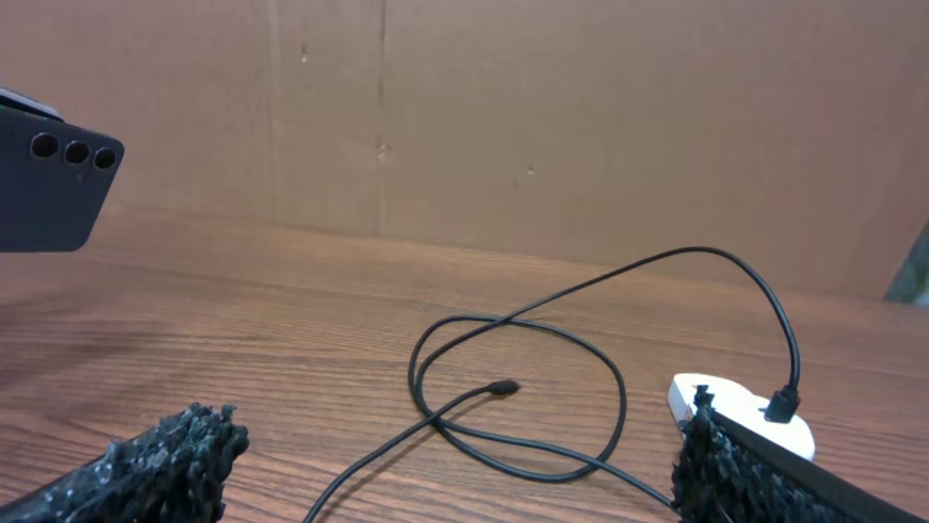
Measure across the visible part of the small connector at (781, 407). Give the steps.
Physical span ≈ 2.2 cm
Edge pixels: (775, 421), (790, 390)
Span in the image = √((790 − 775)² + (421 − 390)²) = 34 px
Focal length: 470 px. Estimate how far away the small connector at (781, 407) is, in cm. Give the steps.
Depth = focal length × physical span ÷ span in the image = 470 × 2.2 ÷ 34 = 30.4 cm
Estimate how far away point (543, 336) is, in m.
0.460
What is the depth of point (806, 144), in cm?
53.9
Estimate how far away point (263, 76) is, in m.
0.589
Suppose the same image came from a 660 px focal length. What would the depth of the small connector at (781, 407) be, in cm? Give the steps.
Depth = focal length × physical span ÷ span in the image = 660 × 2.2 ÷ 34 = 42.7 cm
